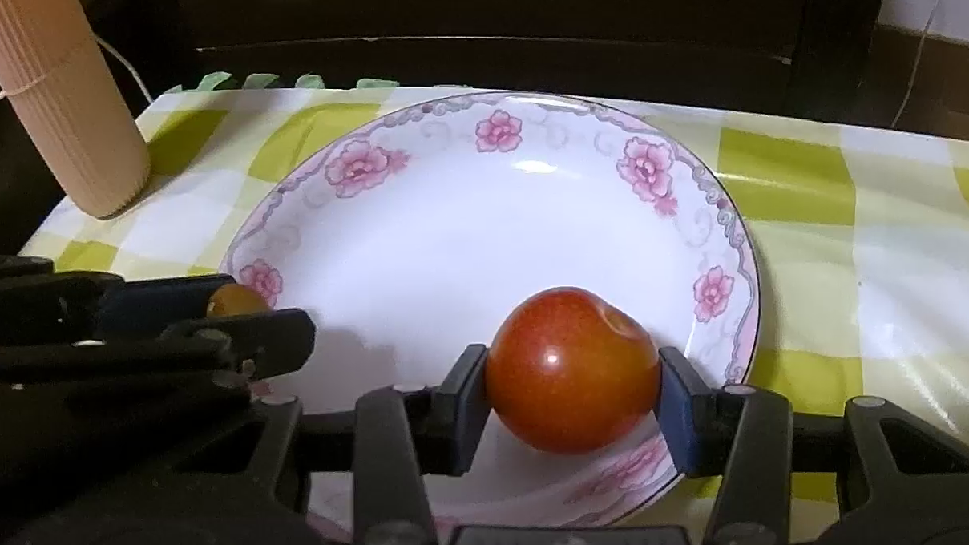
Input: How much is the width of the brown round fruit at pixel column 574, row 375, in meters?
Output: 0.037
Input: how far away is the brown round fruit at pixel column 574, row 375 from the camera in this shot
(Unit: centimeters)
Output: 12.2
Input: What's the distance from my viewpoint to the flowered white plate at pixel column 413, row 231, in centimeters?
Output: 23.0
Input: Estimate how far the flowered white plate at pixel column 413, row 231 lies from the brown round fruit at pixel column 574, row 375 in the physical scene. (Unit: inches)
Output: 5.0
